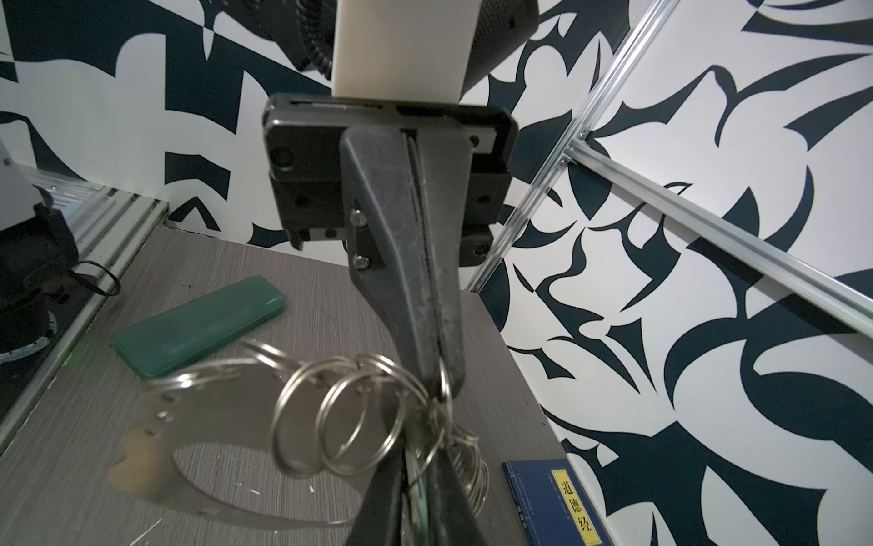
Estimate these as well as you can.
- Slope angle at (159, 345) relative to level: 5°
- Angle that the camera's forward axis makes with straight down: 62°
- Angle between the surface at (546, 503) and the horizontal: 3°
